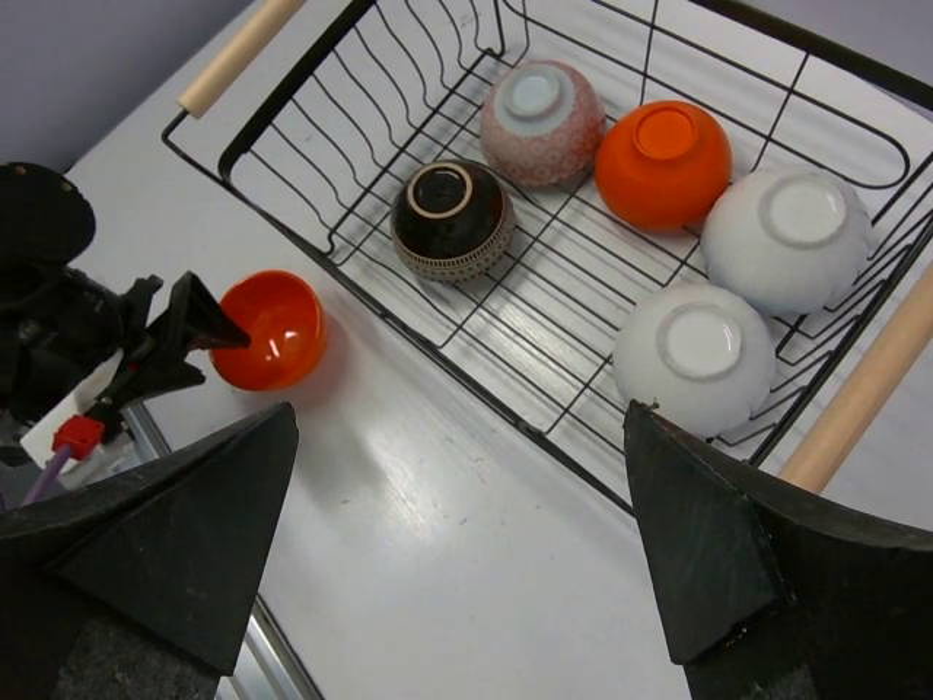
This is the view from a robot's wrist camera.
Is the wooden handle @ x=906, y=336 most distant from the left or right edge of the photo?
Answer:
left
Which side of the frame should the arm head for if it wants to avoid the wooden handle @ x=906, y=336: right or left?
Answer:
left
